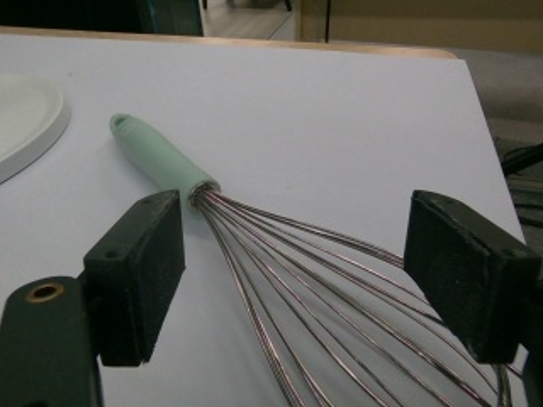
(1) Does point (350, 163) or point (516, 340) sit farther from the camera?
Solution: It's point (350, 163).
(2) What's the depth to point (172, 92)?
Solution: It's 12.6 inches away.
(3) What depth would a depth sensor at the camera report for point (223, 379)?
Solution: Its depth is about 5.3 inches.
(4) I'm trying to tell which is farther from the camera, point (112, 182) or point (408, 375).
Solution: Point (112, 182) lies farther out.
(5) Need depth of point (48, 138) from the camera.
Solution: About 10.2 inches.
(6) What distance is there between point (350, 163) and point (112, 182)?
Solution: That's roughly 5.8 inches.
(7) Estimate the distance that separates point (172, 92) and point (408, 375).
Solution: Around 11.1 inches, point to point.
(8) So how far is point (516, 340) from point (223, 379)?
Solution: About 3.8 inches apart.
